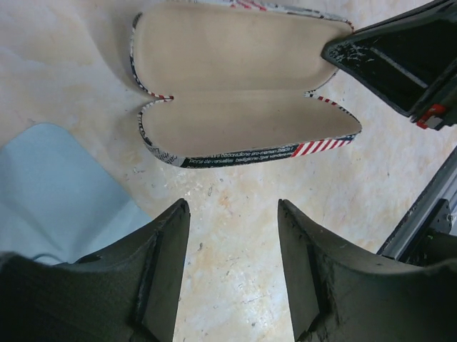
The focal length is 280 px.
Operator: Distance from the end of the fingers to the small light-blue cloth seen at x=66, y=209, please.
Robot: around 3.8 in
